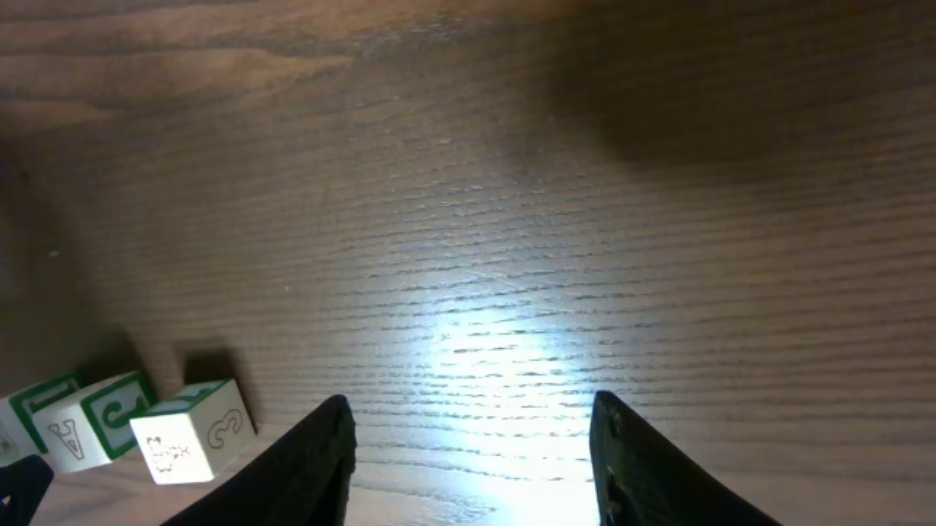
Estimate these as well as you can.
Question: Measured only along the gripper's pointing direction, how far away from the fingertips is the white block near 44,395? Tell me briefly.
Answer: 9.3 cm ahead.

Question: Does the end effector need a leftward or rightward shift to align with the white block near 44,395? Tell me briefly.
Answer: Hmm, left.

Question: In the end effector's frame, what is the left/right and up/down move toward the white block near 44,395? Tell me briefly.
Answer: It's 18.8 cm left and 7.1 cm down.

